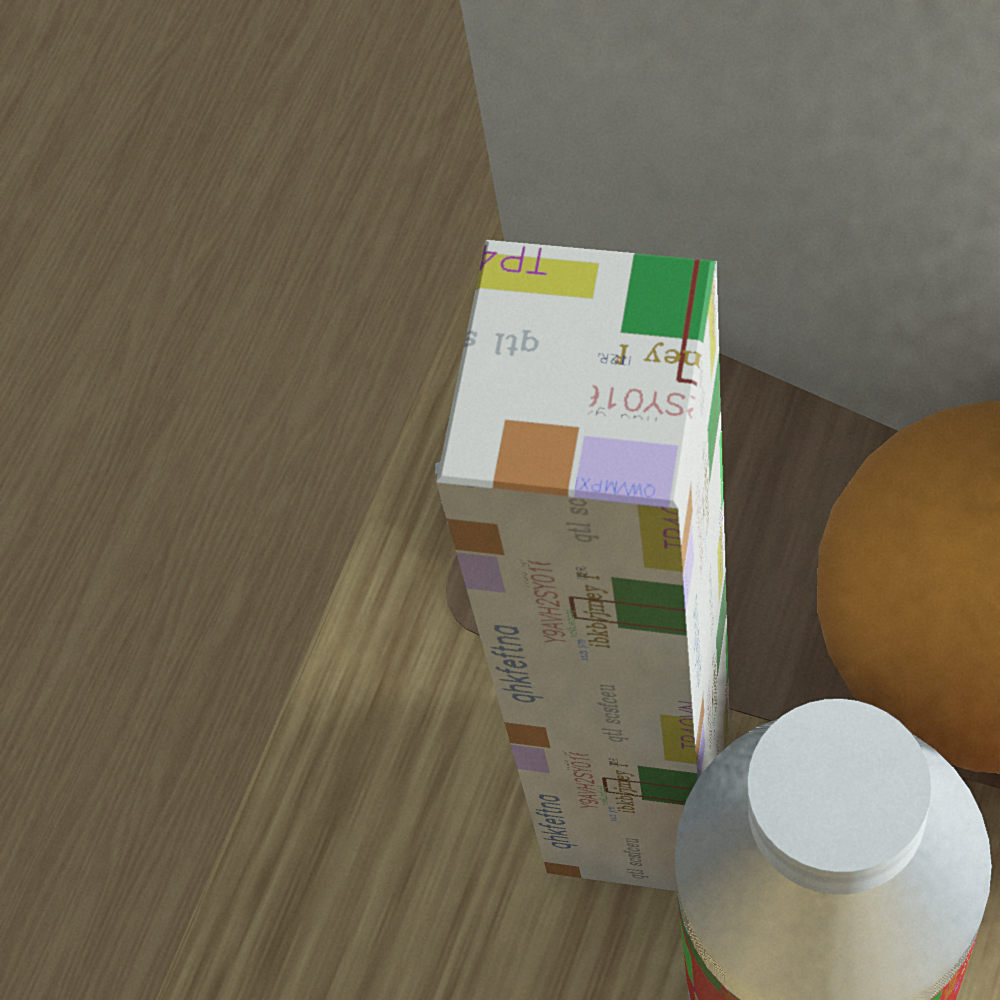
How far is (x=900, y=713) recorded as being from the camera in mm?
466

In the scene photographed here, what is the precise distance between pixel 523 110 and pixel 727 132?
5.8 cm

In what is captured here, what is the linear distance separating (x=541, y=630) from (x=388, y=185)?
3.432ft

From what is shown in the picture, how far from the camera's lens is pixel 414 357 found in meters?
1.336

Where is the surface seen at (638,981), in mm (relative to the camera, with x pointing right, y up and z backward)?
(31, -106, -491)

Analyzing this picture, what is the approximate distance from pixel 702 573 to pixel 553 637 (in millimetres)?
29

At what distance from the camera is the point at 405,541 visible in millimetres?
545

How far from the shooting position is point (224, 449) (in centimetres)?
132.2

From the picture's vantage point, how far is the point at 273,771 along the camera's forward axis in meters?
0.522

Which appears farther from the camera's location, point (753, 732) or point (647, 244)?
point (647, 244)

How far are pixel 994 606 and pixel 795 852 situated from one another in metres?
0.103

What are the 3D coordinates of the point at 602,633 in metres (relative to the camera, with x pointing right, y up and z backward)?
(0.017, -0.022, -0.370)

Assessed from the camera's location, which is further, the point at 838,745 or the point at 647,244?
the point at 647,244

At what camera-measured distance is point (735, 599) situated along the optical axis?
52.9 centimetres

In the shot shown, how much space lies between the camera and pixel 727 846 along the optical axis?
391 millimetres

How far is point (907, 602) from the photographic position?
1.487ft

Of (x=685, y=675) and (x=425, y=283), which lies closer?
(x=685, y=675)
